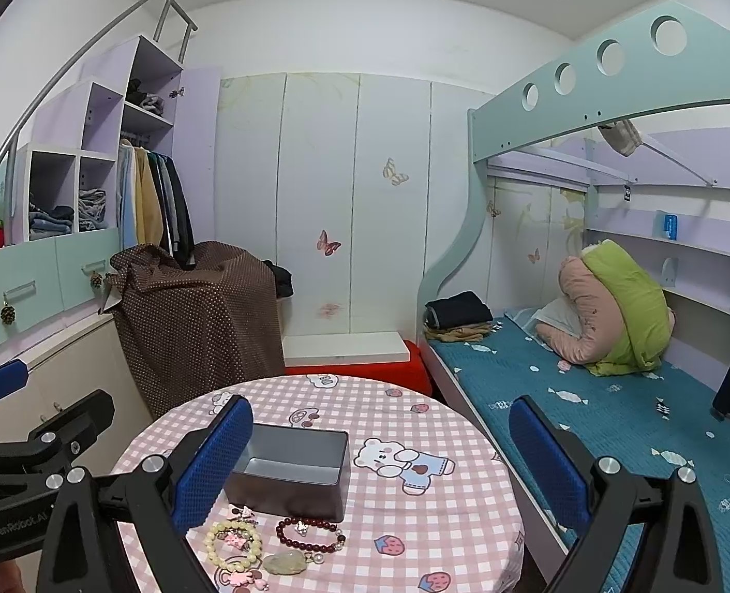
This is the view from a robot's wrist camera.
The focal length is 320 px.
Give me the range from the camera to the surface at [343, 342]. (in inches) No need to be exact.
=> It's 65 in away.
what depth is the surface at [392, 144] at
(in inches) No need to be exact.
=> 61 in or so.
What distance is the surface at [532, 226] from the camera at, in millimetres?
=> Roughly 1696 mm.
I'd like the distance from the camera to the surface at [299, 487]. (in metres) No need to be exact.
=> It's roughly 0.28 m from the lens.
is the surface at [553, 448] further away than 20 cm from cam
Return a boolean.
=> false
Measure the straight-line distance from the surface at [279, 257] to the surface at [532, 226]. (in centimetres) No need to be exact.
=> It's about 147 cm.
